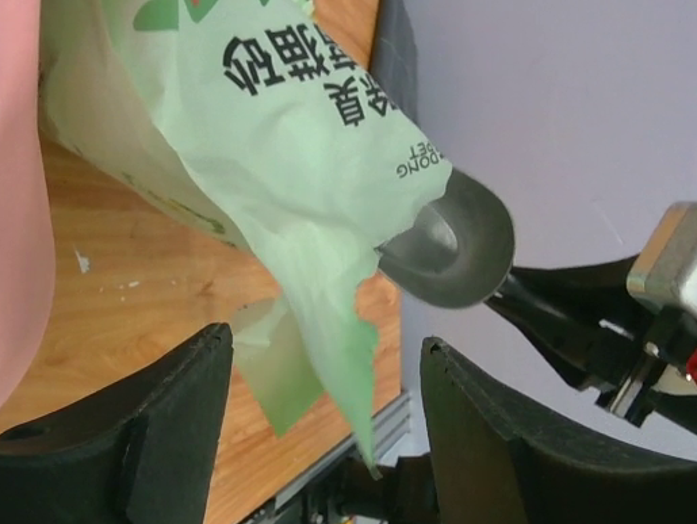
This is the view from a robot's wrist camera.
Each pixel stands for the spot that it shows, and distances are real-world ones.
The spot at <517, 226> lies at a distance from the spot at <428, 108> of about 25.1 centimetres.
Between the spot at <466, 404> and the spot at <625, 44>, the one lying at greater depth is the spot at <625, 44>.
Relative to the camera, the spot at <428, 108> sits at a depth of 91.3 centimetres.
